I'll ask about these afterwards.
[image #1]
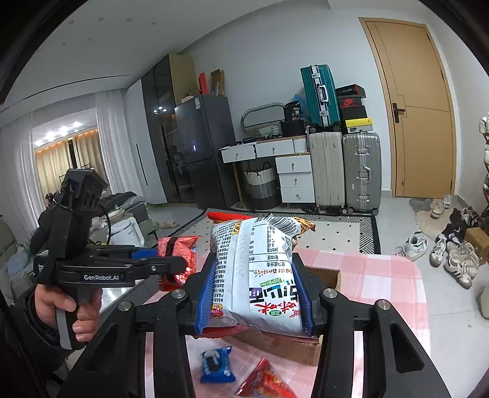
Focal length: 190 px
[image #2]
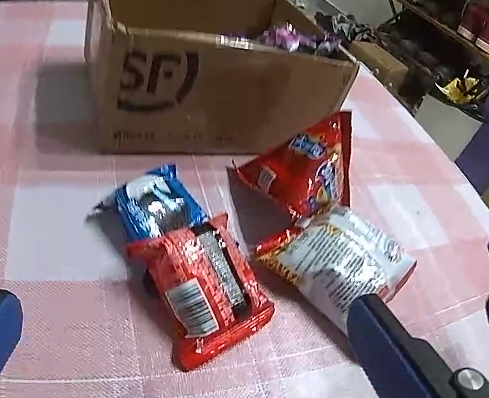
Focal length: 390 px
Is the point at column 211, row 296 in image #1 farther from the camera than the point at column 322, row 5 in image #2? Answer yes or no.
no
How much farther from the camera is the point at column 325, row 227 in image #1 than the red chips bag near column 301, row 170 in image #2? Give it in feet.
4.2 ft
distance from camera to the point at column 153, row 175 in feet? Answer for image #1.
9.7 ft
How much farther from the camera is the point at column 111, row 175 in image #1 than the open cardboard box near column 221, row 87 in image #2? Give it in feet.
8.1 ft
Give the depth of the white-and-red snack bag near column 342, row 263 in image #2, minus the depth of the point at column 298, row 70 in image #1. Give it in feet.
-4.8 ft
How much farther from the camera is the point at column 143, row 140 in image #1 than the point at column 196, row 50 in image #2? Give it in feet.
8.1 ft
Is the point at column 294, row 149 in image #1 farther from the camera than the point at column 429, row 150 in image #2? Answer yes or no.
yes
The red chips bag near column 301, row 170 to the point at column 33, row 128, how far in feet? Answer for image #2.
0.7 ft
